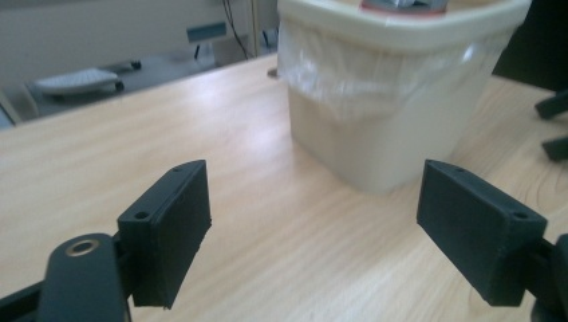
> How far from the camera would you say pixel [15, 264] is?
Roughly 21.5 centimetres
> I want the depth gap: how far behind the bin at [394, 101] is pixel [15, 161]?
Roughly 11.2 centimetres
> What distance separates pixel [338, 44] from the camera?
Roughly 20.9 centimetres
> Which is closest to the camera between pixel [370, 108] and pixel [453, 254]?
Pixel [453, 254]
